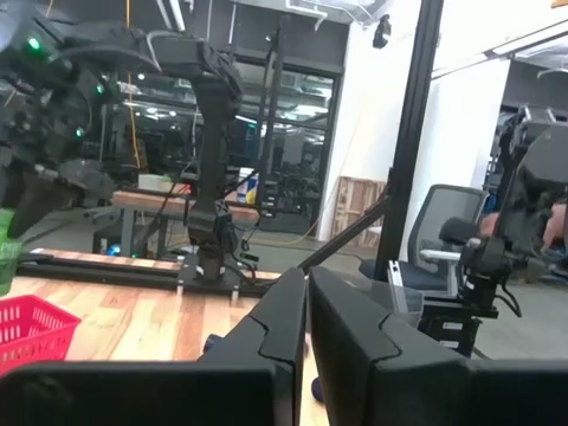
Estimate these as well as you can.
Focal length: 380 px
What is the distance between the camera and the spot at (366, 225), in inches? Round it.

31

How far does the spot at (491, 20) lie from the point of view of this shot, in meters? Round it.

3.22

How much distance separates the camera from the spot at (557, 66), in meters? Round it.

4.45

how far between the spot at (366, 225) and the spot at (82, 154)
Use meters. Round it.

0.54

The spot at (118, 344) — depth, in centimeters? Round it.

52

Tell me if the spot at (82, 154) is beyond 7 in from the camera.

yes

